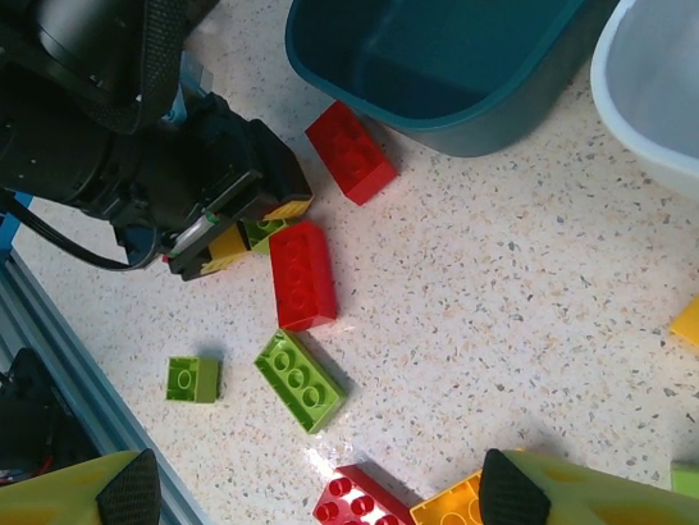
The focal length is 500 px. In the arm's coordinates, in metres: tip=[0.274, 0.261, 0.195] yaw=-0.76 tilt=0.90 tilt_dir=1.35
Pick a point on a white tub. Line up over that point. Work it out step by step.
White tub: pixel (656, 65)
Going straight down, the gripper lands at: (528, 447)
Gap right in the image ≈ 0.081 m
Gap up in the image ≈ 0.168 m
Image right, in the arm's axes = (cos(yaw), sin(yaw)) = (cos(-0.76), sin(-0.76)) = (0.725, -0.689)
Image up, in the arm's axes = (-sin(yaw), cos(yaw)) = (0.689, 0.725)
Move = gap right × image right + gap up × image up = 0.081 × (0.725, -0.689) + 0.168 × (0.689, 0.725) = (0.174, 0.066) m
Target = tip + move = (0.274, 0.261) + (0.174, 0.066) = (0.448, 0.327) m
Length of the move = √(0.174² + 0.066²) = 0.186 m
Lined up before the move (within 0.02 m)? 0.186 ≥ 0.02, so no
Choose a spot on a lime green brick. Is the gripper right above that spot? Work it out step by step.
Lime green brick: pixel (689, 482)
Going straight down, the gripper lands at: (528, 447)
Gap right in the image ≈ 0.060 m
Gap up in the image ≈ -0.011 m
Image right, in the arm's axes = (cos(yaw), sin(yaw)) = (cos(-0.76), sin(-0.76)) = (0.725, -0.689)
Image up, in the arm's axes = (-sin(yaw), cos(yaw)) = (0.689, 0.725)
Move = gap right × image right + gap up × image up = 0.060 × (0.725, -0.689) + (-0.011) × (0.689, 0.725) = (0.036, -0.049) m
Target = tip + move = (0.274, 0.261) + (0.036, -0.049) = (0.310, 0.212) m
Length of the move = √(0.036² + (-0.049)²) = 0.061 m
Lined up (within 0.02 m)? 0.061 ≥ 0.02, so no
